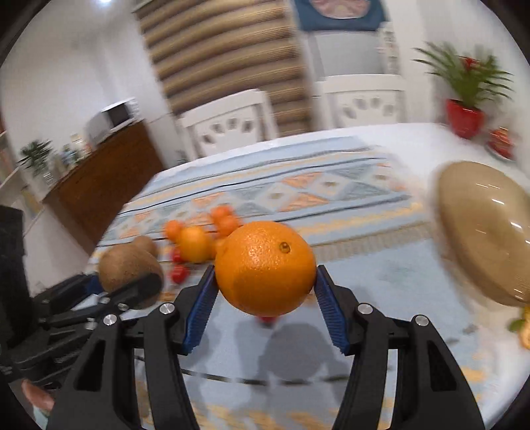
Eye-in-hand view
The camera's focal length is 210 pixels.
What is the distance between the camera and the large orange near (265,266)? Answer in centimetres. 9.6
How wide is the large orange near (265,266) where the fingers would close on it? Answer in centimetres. 5.4
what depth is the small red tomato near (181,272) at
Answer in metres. 0.266
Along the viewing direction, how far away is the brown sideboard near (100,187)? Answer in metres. 1.069
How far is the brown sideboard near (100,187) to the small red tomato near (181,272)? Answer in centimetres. 134.0
